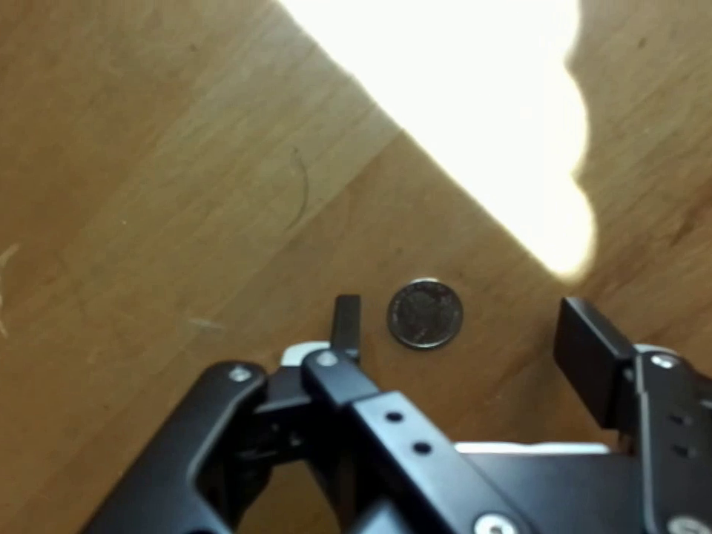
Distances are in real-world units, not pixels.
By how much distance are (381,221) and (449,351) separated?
50 millimetres

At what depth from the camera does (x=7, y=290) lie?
0.17 m

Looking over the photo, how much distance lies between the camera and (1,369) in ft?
0.60

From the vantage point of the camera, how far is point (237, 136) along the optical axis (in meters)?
0.16

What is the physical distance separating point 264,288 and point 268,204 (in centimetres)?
2.7

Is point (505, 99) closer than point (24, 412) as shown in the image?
Yes

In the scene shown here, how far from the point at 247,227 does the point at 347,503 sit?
0.09m

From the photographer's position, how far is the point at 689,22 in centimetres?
14.8

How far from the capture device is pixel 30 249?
6.69 inches

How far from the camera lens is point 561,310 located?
162 millimetres

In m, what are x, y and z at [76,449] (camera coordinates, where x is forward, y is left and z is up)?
(0.194, 0.100, -0.065)

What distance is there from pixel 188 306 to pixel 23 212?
5.6 cm

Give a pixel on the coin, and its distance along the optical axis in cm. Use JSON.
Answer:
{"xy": [425, 315], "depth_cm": 17.6}

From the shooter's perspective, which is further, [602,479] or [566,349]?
[566,349]

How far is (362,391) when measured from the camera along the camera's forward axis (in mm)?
108

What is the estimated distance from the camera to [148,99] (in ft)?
0.51

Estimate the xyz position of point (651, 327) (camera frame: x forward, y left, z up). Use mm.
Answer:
(176, -96, -20)
